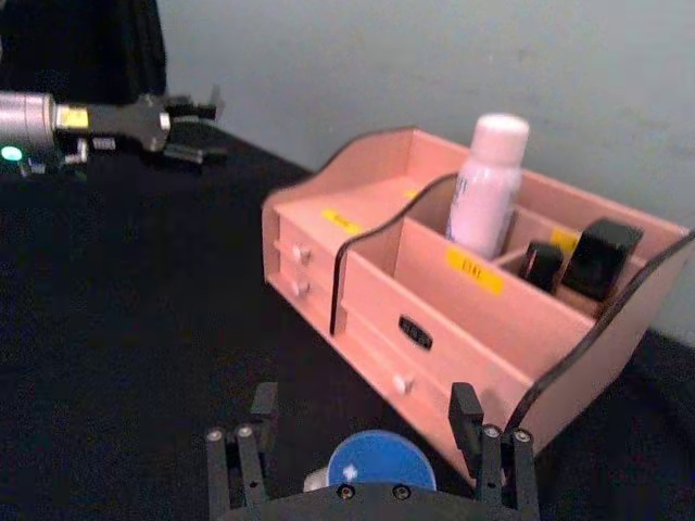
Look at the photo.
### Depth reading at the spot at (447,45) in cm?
47.7

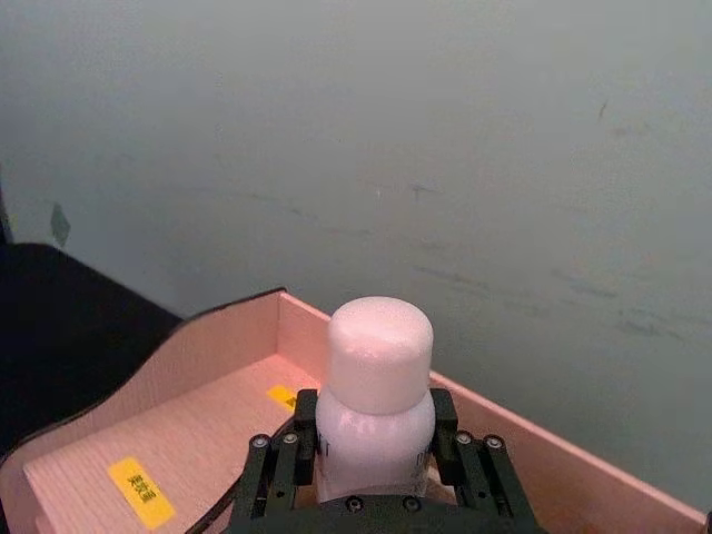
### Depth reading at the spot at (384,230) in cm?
35.2

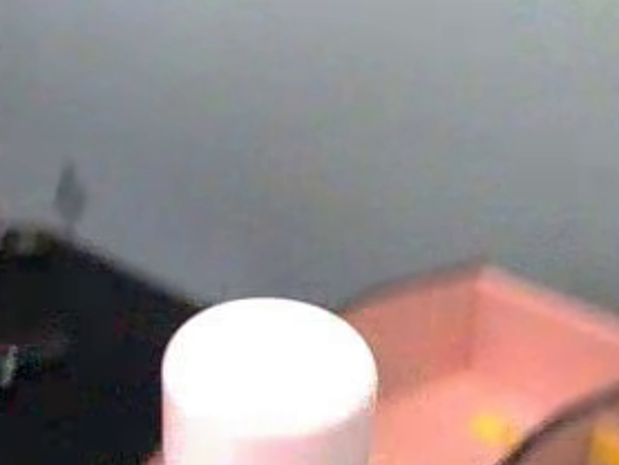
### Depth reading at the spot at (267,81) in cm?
62.6

